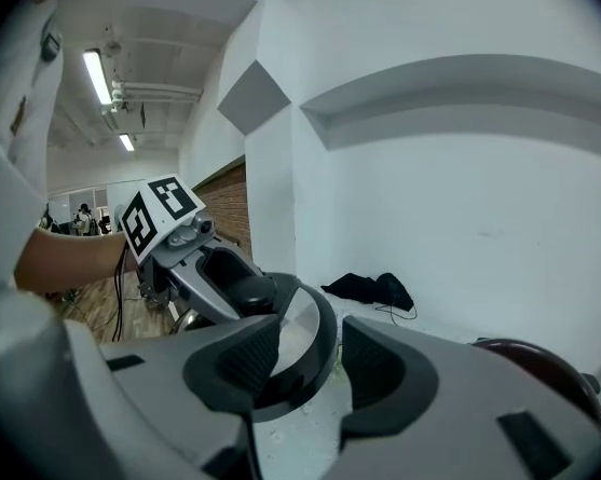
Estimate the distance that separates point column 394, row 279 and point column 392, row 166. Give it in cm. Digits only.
38
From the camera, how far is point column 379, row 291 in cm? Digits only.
50
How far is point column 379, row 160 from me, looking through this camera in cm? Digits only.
48
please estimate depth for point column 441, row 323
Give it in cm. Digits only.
38
